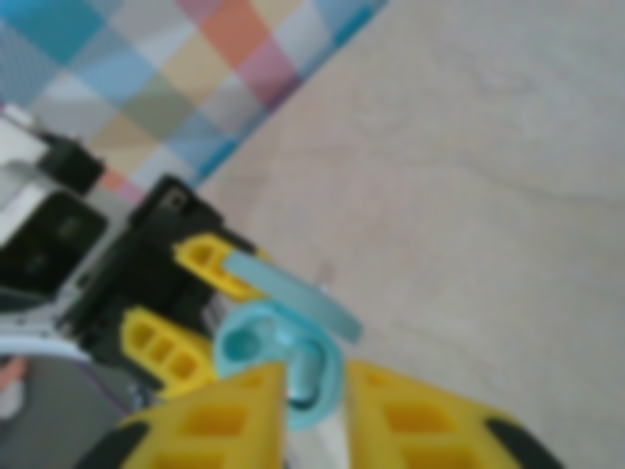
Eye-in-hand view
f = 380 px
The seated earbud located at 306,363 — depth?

5.5in

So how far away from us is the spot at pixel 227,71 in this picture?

25.0in

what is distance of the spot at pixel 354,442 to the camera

2.9in

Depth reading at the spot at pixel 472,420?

2.4in

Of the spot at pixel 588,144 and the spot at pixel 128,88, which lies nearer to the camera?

The spot at pixel 588,144

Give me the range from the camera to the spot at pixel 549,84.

16.9in

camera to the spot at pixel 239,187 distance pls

24.4in

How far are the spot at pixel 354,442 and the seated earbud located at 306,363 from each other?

2.7in

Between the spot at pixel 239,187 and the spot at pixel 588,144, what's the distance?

18.1in

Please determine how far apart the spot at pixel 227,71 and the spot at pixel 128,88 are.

6.2in

